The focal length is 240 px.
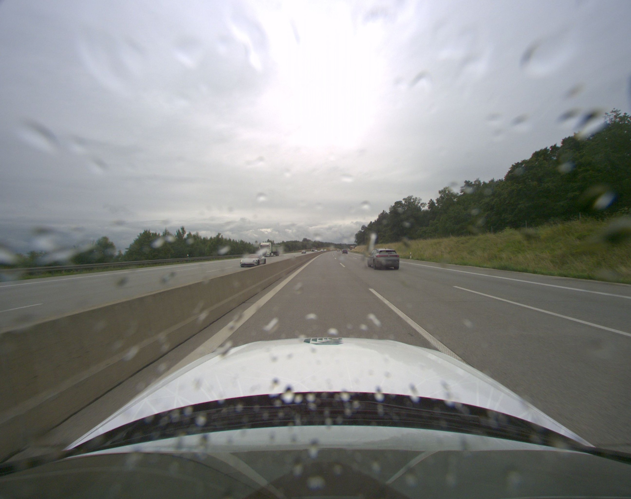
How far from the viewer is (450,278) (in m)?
12.0

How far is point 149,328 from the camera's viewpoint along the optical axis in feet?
11.1

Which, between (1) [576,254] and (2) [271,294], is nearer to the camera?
(2) [271,294]

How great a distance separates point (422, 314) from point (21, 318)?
10796 mm

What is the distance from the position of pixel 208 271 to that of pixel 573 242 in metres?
28.7

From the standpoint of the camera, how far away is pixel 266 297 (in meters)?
7.58

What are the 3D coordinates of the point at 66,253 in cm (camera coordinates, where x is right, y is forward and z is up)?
(-6593, 6138, -146)

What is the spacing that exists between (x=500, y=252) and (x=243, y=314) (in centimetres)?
2587

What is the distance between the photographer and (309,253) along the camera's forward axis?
40.1 metres

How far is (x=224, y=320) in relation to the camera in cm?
513

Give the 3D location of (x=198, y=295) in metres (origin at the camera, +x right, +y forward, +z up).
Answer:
(-2.45, 4.76, -0.94)

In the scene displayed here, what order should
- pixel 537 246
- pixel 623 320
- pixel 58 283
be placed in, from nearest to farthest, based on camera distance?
1. pixel 623 320
2. pixel 58 283
3. pixel 537 246

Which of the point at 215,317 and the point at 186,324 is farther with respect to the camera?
the point at 215,317

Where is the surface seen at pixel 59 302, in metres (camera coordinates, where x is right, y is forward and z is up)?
(-9.55, 8.67, -1.98)

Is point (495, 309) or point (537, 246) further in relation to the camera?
point (537, 246)

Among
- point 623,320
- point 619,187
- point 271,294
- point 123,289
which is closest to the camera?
point 623,320

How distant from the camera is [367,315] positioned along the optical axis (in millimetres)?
5410

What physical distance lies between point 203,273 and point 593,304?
21.5m

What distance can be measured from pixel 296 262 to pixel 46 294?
14.2 meters

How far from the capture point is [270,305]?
21.3 feet

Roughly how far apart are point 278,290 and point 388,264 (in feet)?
29.9

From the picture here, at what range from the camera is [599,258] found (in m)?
14.5

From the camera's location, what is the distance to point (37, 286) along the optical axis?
42.4 ft
